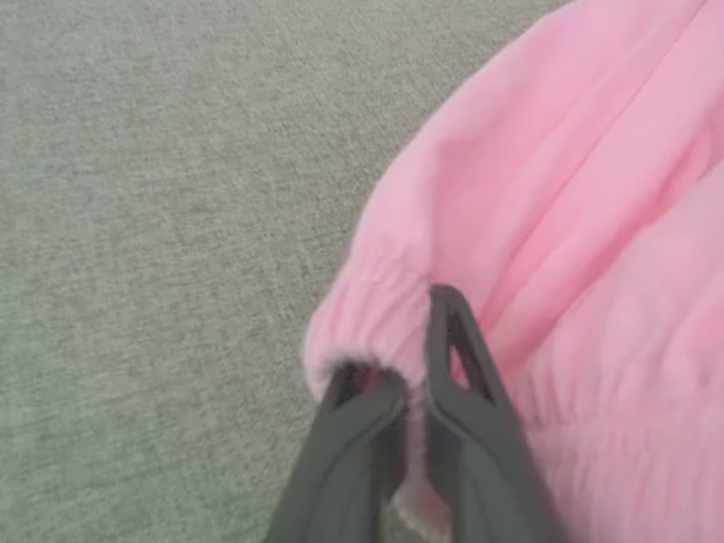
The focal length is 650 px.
Quick check: how far is the surface at (134, 139) from the surface at (521, 60) (centimeters)? -> The distance is about 9.9 cm.
In this photo, does the surface at (426, 61) lie less than 9 cm from the point the shot was taken from? Reply YES or NO. -> NO
Estimate the real-world distance between the surface at (138, 530) and the surface at (426, 61). [centimeters] -> approx 14.3 cm
The surface at (66, 259) — depth (centimeters)? -> Estimated at 14.4 cm.
Camera-to-surface at (138, 530) range (centimeters)? -> It's 11.1 cm away.
Please tell me the depth of the surface at (362, 176) as seen from the camera. [centimeters] -> The depth is 16.1 cm.
Tell me how far it is between the surface at (66, 259) and the surface at (362, 176). [centimeters] -> Just about 6.7 cm.
